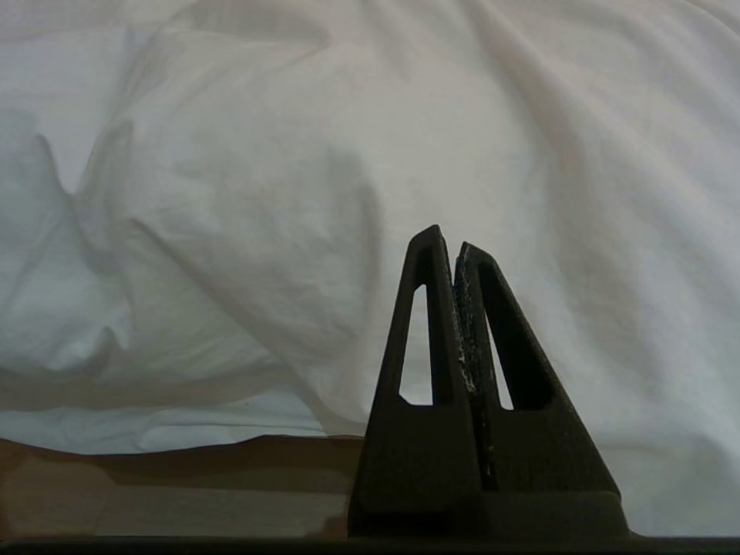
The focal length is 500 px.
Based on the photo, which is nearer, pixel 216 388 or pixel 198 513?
pixel 216 388

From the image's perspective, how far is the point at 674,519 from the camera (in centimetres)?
24.9

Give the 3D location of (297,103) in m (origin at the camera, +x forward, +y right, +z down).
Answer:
(0.301, -0.042, -0.103)

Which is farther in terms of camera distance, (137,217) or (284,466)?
(284,466)

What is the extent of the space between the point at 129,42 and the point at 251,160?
0.586 ft

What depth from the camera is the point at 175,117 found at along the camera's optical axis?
0.309m

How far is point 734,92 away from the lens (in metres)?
0.303

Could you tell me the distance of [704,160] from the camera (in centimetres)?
27.1

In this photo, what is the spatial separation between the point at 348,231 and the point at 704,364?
0.647 ft

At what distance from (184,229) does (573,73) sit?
265 millimetres

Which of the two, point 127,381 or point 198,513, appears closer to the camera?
point 127,381

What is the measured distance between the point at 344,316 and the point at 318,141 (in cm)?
10.3

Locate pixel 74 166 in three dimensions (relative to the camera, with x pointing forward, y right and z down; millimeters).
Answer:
(323, -180, -68)

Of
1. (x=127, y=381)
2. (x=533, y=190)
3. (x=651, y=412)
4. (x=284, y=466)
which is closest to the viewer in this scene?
(x=651, y=412)

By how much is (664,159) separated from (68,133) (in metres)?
0.360

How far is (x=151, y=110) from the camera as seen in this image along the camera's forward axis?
0.313 meters

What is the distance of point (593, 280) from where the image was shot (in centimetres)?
26.3

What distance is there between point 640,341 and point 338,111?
8.29 inches

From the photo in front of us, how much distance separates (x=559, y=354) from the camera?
0.258 meters

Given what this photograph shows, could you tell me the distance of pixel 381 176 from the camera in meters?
0.282

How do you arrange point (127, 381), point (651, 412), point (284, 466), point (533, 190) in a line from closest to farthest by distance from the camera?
point (651, 412) → point (533, 190) → point (127, 381) → point (284, 466)

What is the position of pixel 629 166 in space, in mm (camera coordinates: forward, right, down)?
(267, 146, -62)

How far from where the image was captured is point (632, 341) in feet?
0.796
